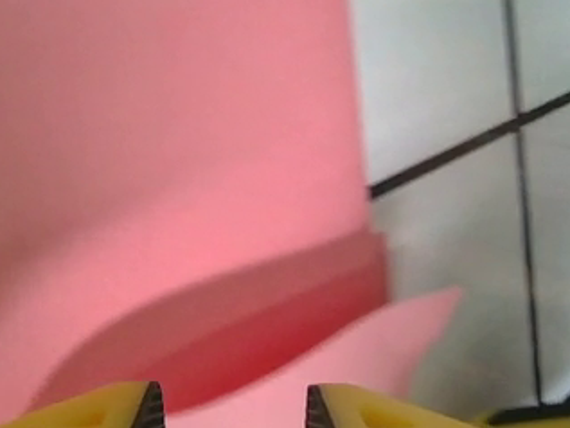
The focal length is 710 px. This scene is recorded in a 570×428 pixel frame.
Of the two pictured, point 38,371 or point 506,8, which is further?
point 506,8

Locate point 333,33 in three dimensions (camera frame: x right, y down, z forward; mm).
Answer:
(10, -39, 153)

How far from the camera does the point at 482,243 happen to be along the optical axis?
202mm

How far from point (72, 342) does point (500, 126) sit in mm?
130

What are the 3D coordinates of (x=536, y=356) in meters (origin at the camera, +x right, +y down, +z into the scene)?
(0.078, 0.044, 0.231)

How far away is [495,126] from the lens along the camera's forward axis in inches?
7.76

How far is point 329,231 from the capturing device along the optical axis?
0.163 m

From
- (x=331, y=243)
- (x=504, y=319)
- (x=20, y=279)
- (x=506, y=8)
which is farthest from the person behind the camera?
(x=504, y=319)

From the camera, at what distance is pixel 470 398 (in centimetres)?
21.2

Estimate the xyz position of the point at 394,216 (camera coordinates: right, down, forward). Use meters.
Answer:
(0.026, 0.000, 0.177)

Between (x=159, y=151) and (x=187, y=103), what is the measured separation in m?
0.011

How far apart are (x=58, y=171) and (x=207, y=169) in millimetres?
31

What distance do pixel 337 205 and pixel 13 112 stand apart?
0.077 meters

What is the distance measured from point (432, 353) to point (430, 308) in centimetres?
1.3

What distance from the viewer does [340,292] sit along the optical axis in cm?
16.9

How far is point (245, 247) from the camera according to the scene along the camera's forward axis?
0.148 meters

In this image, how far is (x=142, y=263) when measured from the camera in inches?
5.22

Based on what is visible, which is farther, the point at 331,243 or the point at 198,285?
the point at 331,243

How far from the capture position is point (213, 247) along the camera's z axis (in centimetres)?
14.3

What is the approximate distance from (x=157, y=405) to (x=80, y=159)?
0.162 ft

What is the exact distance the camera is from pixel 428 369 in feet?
0.643

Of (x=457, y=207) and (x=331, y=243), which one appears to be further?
(x=457, y=207)

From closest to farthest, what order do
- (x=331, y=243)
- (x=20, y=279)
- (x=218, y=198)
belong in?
(x=20, y=279), (x=218, y=198), (x=331, y=243)
